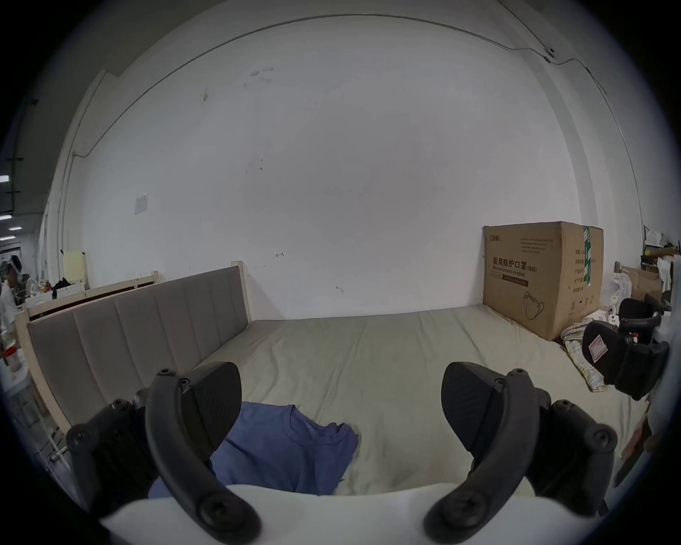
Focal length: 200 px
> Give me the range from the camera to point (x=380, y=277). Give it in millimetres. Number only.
1118
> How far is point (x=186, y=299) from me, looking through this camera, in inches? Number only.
25.7
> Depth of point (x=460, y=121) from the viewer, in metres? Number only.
0.903
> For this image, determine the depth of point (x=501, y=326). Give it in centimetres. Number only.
75.1
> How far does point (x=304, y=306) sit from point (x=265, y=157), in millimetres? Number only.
948
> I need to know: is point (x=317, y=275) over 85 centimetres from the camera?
Yes.
